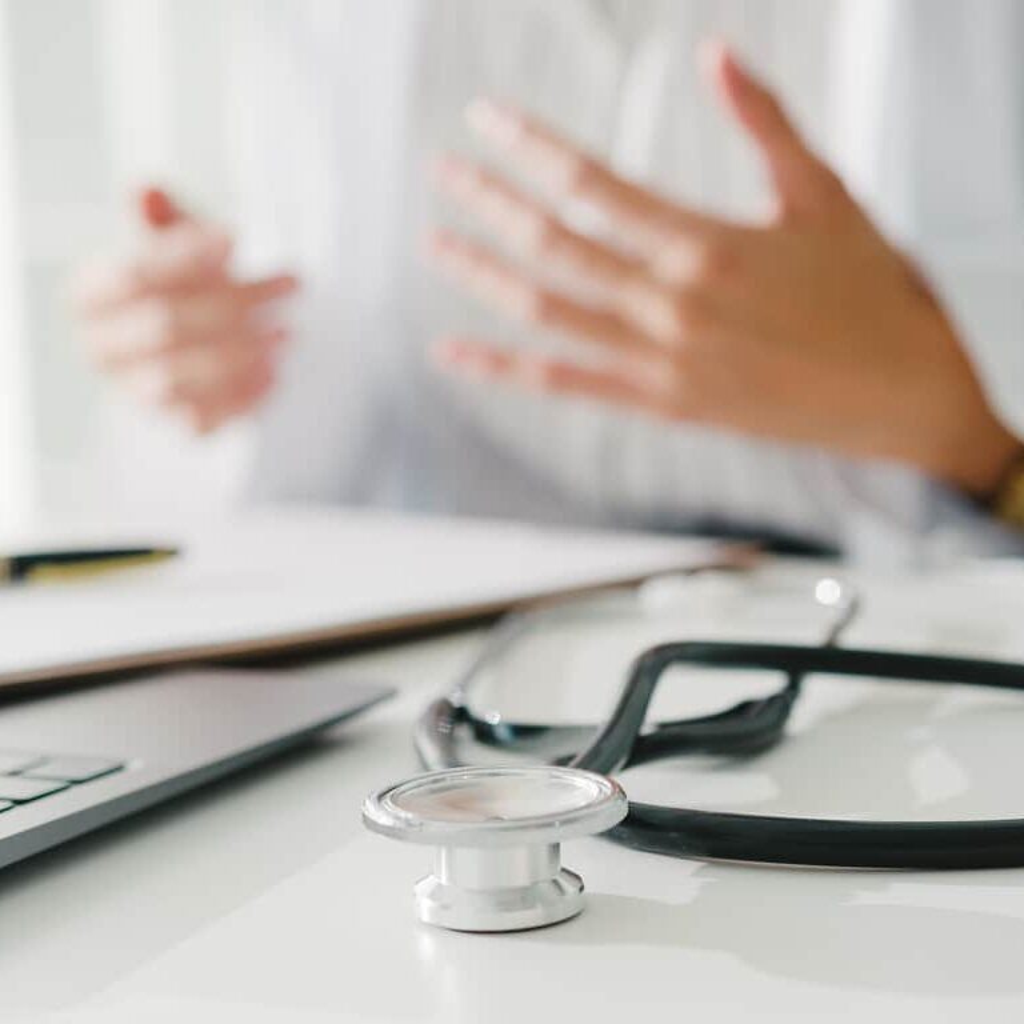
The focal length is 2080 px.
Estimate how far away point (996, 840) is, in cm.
38.3
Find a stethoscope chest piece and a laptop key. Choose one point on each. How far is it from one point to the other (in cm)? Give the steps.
Stethoscope chest piece: at (496, 840), depth ≈ 36.6 cm
Laptop key: at (72, 768), depth ≈ 40.7 cm
Difference in the image plane ≈ 8.4 cm
Depth difference = 40.7 - 36.6 = 4.1 cm
Straight-line distance = sqrt(difference in the image plane^2 + depth difference^2) = sqrt(8.4^2 + 4.1^2) = 9.3 cm
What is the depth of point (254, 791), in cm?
42.8
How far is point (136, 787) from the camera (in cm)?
40.2
